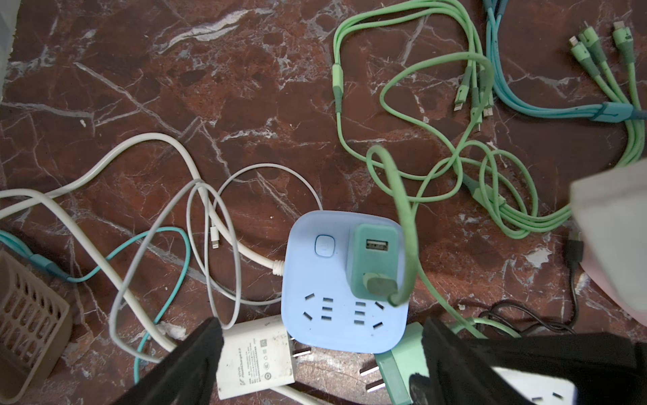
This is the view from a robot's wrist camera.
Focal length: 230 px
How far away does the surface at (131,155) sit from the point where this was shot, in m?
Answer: The camera is 0.228 m from the surface at (131,155).
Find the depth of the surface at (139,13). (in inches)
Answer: It's 9.4 in away.
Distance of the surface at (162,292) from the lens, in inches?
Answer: Approximately 8.5 in.
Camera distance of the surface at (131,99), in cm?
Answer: It's 23.2 cm away.
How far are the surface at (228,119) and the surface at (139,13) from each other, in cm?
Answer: Close to 15.1 cm.
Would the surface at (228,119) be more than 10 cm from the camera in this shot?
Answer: Yep.
